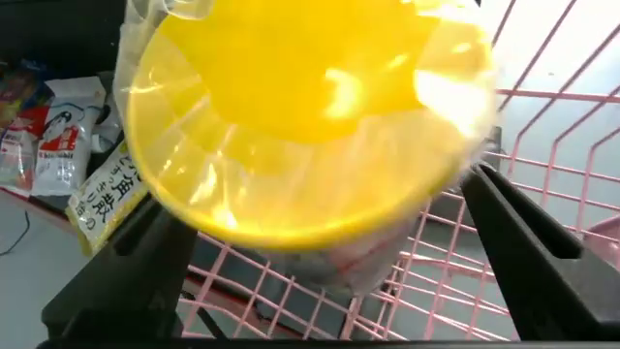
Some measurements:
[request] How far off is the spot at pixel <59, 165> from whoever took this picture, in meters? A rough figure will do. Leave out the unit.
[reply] 0.53
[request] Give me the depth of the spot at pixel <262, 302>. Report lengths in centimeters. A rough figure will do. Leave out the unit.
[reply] 35
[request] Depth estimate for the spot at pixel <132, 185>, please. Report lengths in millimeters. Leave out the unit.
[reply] 458
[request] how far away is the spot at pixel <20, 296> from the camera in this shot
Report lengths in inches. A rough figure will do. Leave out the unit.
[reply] 46
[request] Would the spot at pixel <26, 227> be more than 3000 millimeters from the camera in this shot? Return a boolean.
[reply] False
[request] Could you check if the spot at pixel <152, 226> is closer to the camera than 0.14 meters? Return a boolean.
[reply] True
